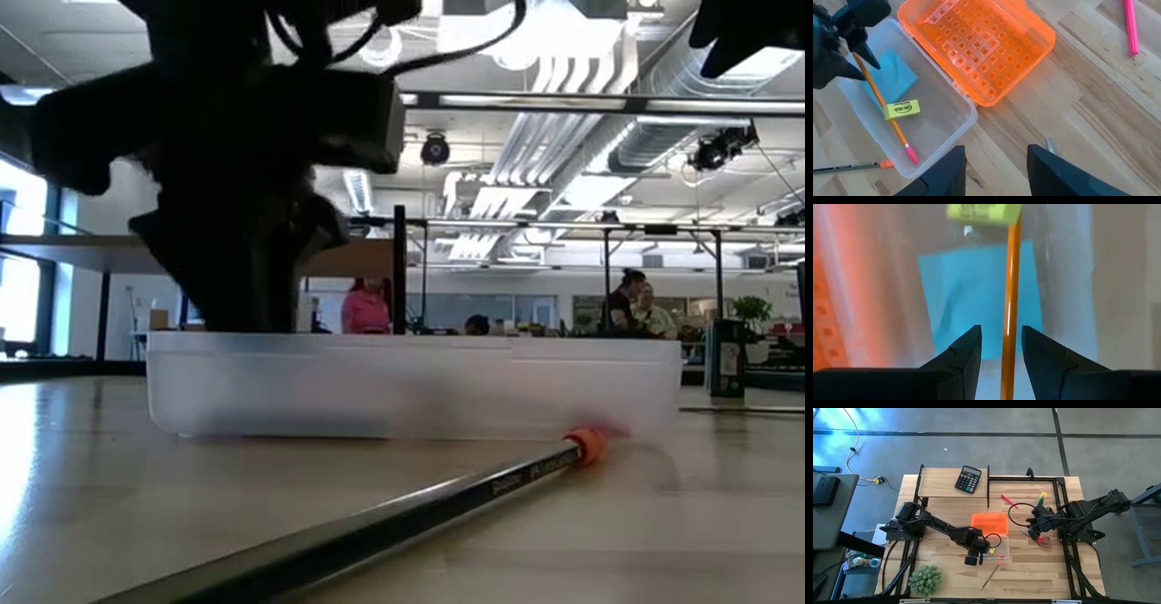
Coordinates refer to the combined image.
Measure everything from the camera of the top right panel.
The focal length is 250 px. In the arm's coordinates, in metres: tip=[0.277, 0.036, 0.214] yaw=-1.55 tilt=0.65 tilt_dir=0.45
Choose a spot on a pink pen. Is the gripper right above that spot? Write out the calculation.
Pink pen: at (1127, 11)
Where the gripper would land: (1037, 164)
Error right in the picture ≈ 0.124 m
Error up in the picture ≈ 0.194 m
Picture right, in the arm's axes = (cos(yaw), sin(yaw)) = (cos(-1.55), sin(-1.55)) = (0.021, -1.000)
Picture up, in the arm's axes = (-sin(yaw), cos(yaw)) = (1.000, 0.021)
Move = error right × picture right + error up × picture up = 0.124 × (0.021, -1.000) + 0.194 × (1.000, 0.021) = (0.197, -0.120) m
New position = tip + move = (0.277, 0.036) + (0.197, -0.120) = (0.474, -0.084) m
Distance to move = √(0.197² + (-0.120)²) = 0.231 m
Lined up (within 0.02 m)? 0.231 ≥ 0.02, so no
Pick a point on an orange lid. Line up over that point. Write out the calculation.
Orange lid: at (979, 38)
Where the gripper would land: (1037, 164)
Error right in the picture ≈ -0.074 m
Error up in the picture ≈ 0.183 m
Picture right, in the arm's axes = (cos(yaw), sin(yaw)) = (cos(-1.55), sin(-1.55)) = (0.021, -1.000)
Picture up, in the arm's axes = (-sin(yaw), cos(yaw)) = (1.000, 0.021)
Move = error right × picture right + error up × picture up = -0.074 × (0.021, -1.000) + 0.183 × (1.000, 0.021) = (0.181, 0.078) m
New position = tip + move = (0.277, 0.036) + (0.181, 0.078) = (0.458, 0.114) m
Distance to move = √(0.181² + 0.078²) = 0.197 m
Lined up before the move (within 0.02 m)? 0.197 ≥ 0.02, so no
